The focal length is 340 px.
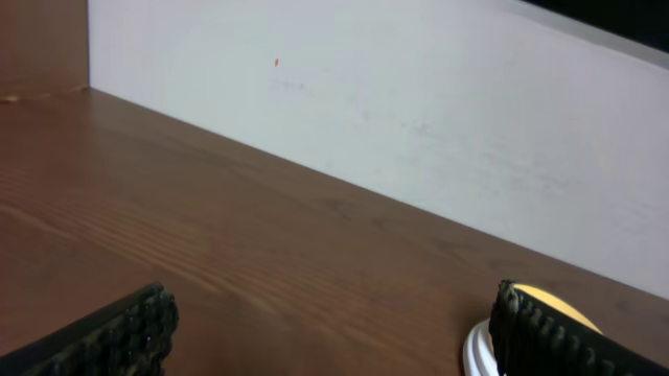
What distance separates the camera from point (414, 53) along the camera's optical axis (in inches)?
21.34

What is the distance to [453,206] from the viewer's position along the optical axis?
2.105 feet

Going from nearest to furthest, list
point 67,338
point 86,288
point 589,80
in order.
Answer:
point 67,338, point 86,288, point 589,80

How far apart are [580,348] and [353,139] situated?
0.564 m

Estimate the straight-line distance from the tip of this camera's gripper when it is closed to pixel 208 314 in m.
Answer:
0.267

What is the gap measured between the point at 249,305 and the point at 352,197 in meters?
0.307

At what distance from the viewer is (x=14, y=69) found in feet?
1.687

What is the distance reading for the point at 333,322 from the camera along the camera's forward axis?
0.358 m

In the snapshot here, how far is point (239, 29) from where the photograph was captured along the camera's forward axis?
1.863 ft

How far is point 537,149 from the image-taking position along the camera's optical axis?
0.573 metres

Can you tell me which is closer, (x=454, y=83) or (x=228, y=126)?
(x=454, y=83)

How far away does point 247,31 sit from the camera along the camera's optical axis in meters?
0.568

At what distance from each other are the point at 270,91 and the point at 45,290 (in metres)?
0.431

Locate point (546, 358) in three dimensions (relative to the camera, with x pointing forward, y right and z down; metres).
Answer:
(0.077, 0.048, 0.039)

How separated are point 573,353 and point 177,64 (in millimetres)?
689

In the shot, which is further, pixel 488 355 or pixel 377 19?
pixel 377 19

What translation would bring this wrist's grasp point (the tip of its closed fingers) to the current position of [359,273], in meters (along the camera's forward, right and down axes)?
(0.343, 0.029, 0.075)

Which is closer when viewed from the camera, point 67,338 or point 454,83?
point 67,338

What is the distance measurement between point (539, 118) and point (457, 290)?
0.316 meters

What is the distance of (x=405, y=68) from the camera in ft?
1.814

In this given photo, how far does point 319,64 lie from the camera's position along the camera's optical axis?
571 mm

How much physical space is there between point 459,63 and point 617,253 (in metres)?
0.470

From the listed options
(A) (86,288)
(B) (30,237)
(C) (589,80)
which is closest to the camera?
(A) (86,288)

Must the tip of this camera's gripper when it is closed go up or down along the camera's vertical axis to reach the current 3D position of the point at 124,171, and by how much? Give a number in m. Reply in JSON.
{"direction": "up", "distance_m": 0.057}

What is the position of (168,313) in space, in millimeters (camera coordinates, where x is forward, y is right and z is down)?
(98, -49, 36)

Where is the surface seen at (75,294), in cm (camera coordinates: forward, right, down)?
(29.3, -22.8, 9.2)

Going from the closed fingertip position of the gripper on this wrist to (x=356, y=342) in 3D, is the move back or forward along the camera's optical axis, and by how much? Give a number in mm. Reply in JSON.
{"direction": "forward", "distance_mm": 250}
